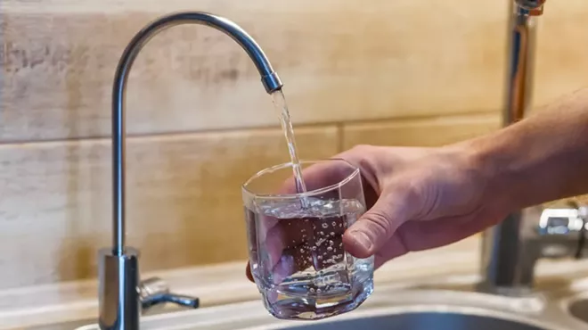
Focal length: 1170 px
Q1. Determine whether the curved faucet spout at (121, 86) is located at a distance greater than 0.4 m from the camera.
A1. yep

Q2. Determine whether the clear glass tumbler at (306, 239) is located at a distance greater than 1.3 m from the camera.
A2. nope

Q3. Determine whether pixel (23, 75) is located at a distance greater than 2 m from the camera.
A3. nope

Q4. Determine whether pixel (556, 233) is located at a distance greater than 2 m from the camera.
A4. nope

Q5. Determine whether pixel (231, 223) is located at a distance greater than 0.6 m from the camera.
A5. yep

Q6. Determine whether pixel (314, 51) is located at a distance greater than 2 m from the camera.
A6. nope

